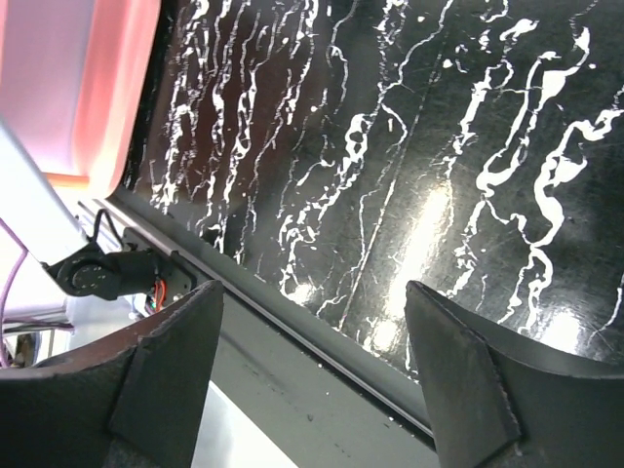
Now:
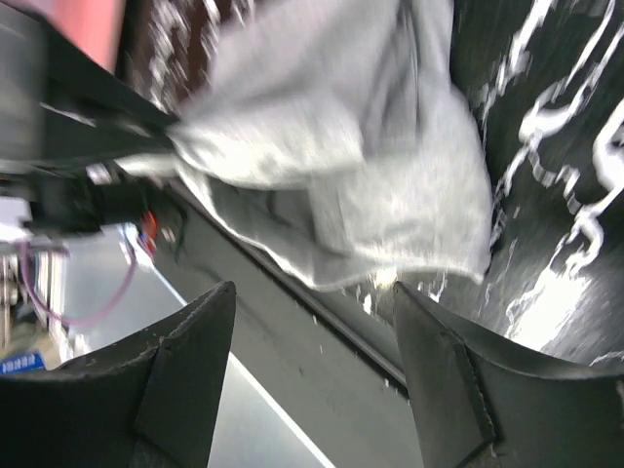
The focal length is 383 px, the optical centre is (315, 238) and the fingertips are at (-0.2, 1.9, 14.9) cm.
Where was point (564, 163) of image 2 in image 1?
[512, 211]
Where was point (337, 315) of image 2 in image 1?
[344, 363]
